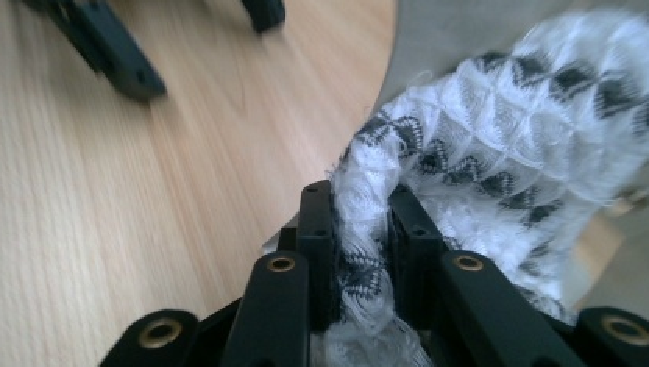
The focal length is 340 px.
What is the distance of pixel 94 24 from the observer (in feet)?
0.396

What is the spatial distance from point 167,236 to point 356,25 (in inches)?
7.12

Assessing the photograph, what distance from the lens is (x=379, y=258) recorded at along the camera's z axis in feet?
0.269

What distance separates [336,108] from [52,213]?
0.128 m

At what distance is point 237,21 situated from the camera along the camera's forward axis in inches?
7.76

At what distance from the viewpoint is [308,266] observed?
2.65 inches

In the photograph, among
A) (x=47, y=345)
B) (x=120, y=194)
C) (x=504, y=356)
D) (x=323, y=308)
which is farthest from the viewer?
(x=120, y=194)

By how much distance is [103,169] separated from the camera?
0.129 m

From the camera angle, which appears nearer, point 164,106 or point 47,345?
point 47,345

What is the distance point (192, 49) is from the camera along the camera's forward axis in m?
0.176

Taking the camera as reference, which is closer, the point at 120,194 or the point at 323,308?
the point at 323,308

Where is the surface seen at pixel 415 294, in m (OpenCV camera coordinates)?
(0.021, 0.025, 0.077)

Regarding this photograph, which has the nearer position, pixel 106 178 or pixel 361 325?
pixel 361 325

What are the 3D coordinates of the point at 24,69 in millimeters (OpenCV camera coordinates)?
(-128, -48, 144)

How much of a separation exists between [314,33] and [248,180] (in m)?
0.116

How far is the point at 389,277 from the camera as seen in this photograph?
0.267 feet

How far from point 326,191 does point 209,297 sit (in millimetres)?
58

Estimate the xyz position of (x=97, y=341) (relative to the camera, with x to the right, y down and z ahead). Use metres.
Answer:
(-0.068, 0.047, 0.101)

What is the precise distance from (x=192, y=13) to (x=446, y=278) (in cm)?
19.7

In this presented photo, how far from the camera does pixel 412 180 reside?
101 mm

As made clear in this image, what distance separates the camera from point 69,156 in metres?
0.128

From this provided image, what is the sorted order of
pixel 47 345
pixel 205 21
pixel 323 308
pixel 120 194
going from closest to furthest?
1. pixel 323 308
2. pixel 47 345
3. pixel 120 194
4. pixel 205 21

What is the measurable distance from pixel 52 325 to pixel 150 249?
33 millimetres
